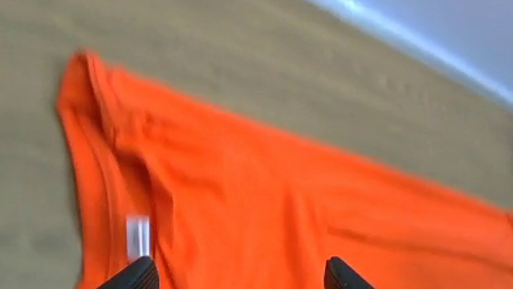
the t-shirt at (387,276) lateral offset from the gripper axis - 131 mm to the right.
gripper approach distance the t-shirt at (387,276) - 178 mm.
